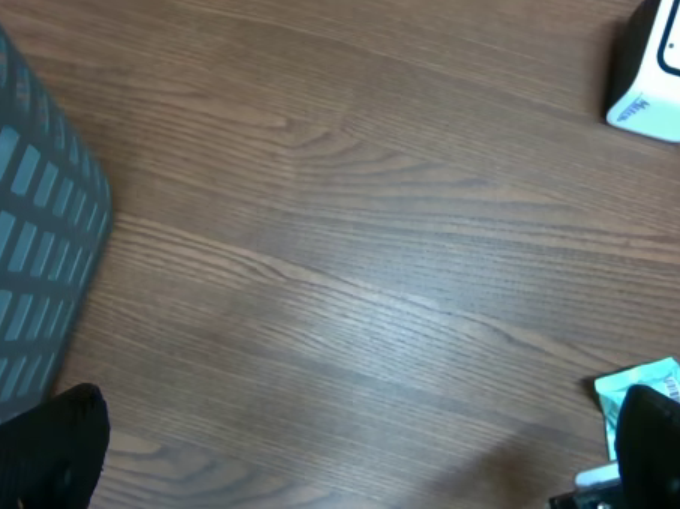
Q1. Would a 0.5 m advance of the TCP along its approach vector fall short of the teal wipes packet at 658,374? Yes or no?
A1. no

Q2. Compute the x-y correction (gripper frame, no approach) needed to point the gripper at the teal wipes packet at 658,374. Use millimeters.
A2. 255 mm to the right / 208 mm down

